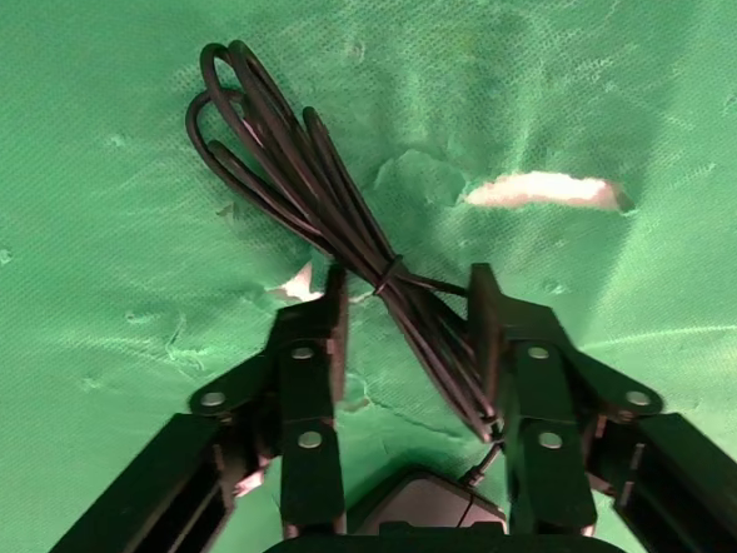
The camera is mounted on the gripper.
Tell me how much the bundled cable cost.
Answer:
Can't tell from the photo.
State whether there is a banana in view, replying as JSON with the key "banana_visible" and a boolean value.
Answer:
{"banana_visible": false}
quick check: pixel x=235, y=220 or pixel x=707, y=299 closer to cam?
Answer:
pixel x=235, y=220
Which has the lower depth value, the mouse seen at x=429, y=506 or pixel x=707, y=229?
Answer:
pixel x=707, y=229
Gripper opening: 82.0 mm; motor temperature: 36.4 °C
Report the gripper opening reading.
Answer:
82.0 mm
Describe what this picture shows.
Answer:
A black robotic gripper is open around a bundled dark cable lying on a worn green surface with torn patches, with part of a dark device visible at the bottom.
